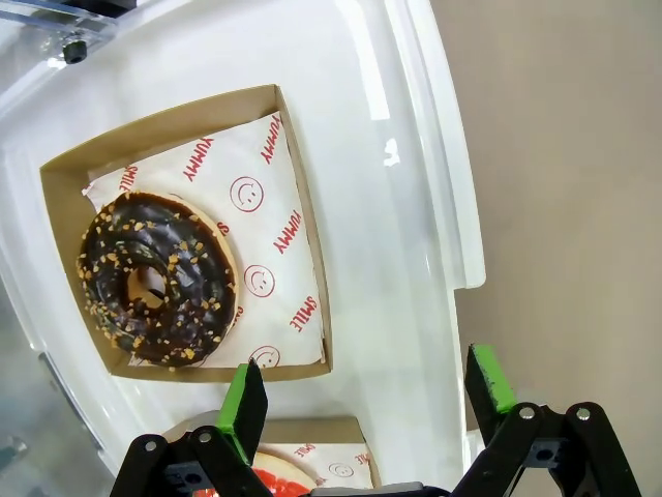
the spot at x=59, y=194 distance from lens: 16.7 cm
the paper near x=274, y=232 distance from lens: 18.2 cm
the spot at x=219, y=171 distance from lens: 17.5 cm
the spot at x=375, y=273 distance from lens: 18.4 cm
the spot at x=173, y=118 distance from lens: 15.2 cm
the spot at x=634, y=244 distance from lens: 17.2 cm
